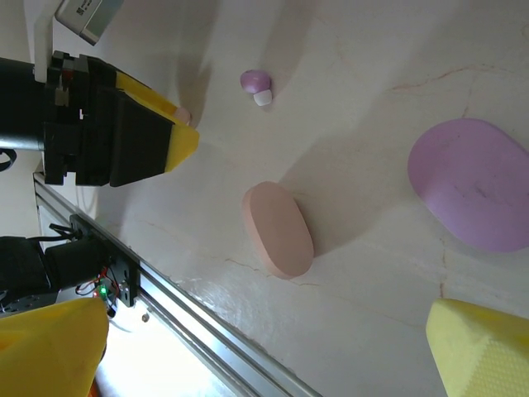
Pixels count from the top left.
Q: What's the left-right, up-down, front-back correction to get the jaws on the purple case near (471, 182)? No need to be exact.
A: Right 3 inches, up 1 inch, forward 2 inches.
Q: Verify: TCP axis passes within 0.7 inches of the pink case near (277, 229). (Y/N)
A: N.
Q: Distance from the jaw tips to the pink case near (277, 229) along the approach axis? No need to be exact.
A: 4 inches.
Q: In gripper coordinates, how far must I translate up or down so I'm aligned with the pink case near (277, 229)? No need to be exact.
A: It's 1 inch down.
